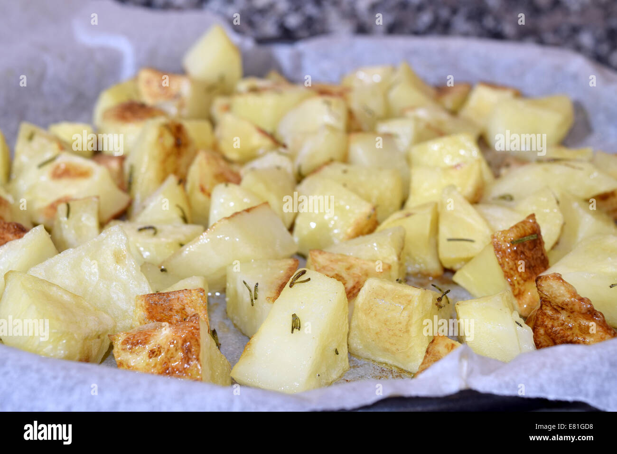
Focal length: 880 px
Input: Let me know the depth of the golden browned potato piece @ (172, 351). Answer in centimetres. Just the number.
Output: 21.1
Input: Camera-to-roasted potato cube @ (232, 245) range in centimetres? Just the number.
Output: 25.0
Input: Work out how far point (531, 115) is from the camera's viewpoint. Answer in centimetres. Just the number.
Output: 33.3
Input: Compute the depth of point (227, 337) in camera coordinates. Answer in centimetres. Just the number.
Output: 24.2
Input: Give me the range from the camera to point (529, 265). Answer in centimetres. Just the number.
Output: 24.6
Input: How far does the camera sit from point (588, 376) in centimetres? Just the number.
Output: 20.1
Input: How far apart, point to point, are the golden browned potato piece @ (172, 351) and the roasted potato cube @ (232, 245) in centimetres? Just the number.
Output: 4.7
